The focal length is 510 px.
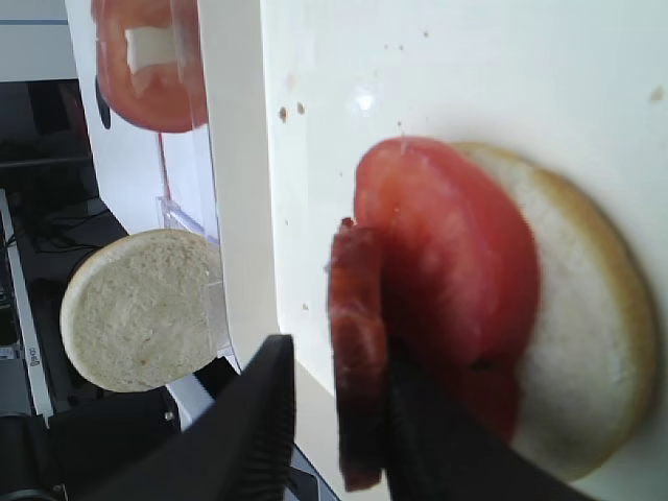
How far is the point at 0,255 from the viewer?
109.9cm

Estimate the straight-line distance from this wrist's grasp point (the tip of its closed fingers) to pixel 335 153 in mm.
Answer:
91

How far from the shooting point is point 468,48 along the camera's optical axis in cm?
12.6

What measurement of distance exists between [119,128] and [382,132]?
0.416 meters

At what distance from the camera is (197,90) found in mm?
225

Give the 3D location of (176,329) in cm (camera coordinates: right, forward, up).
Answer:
(-8.8, 28.1, -5.2)

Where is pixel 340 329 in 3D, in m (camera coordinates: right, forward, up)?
(0.001, 0.094, -0.017)

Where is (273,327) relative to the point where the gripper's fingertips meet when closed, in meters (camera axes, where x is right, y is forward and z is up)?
(-0.032, 0.144, -0.015)

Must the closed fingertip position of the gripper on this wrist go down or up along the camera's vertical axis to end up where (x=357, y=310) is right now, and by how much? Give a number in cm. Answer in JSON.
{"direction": "up", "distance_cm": 1.9}

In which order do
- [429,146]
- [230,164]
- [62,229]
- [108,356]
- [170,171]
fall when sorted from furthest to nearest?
1. [62,229]
2. [170,171]
3. [108,356]
4. [230,164]
5. [429,146]

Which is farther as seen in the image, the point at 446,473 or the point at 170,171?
the point at 170,171

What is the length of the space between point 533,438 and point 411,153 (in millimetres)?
70

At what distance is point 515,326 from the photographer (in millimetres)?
108

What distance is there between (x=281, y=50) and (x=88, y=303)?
15.5cm

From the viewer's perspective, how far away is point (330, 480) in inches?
7.69

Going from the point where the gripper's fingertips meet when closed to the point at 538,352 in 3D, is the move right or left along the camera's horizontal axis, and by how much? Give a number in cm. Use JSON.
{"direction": "right", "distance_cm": 4.3}

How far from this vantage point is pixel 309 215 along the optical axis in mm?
213

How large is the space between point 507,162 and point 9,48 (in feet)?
6.296

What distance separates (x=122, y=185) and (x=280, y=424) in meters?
0.501

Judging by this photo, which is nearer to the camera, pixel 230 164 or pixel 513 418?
pixel 513 418

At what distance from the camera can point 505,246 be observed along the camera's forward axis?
103mm

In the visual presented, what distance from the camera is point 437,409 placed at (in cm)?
8.4

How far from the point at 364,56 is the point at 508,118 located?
2.30 inches

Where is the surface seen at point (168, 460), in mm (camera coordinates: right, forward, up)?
(-23, 70, -31)

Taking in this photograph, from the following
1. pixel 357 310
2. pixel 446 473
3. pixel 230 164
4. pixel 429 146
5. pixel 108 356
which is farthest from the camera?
pixel 108 356

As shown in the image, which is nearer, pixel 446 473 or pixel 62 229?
pixel 446 473

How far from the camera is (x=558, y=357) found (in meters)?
0.107
